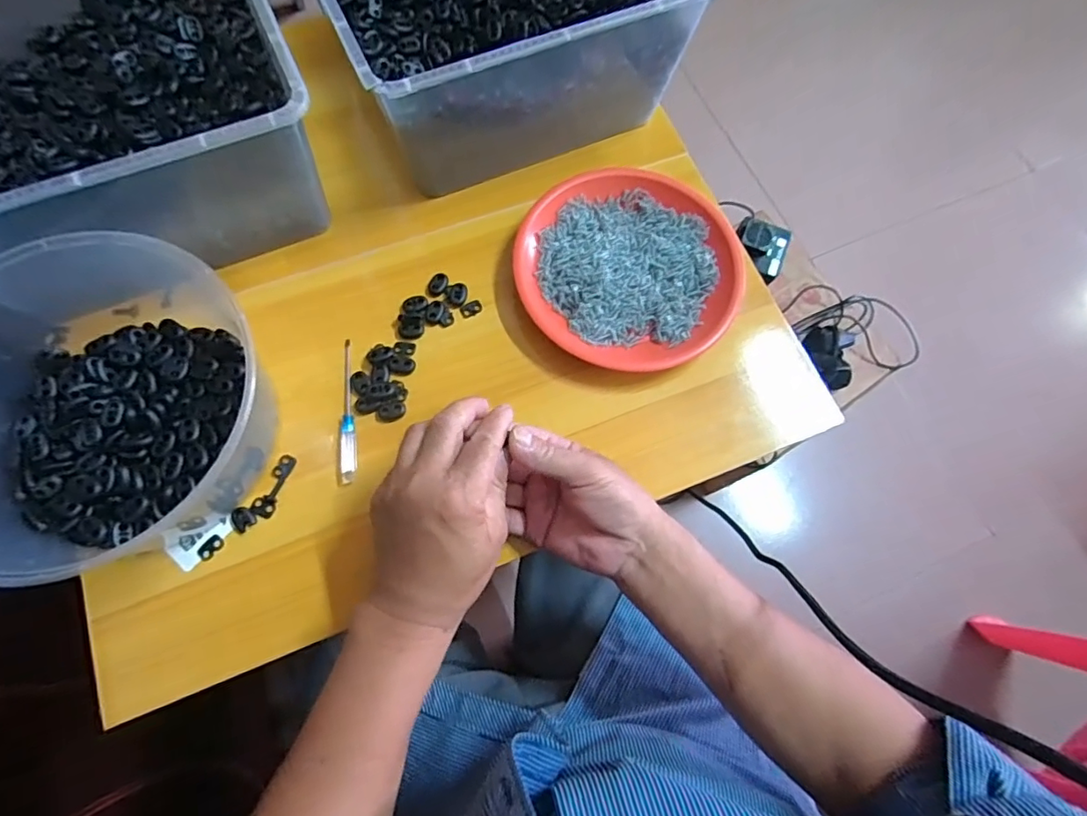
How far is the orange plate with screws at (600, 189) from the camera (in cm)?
47.9
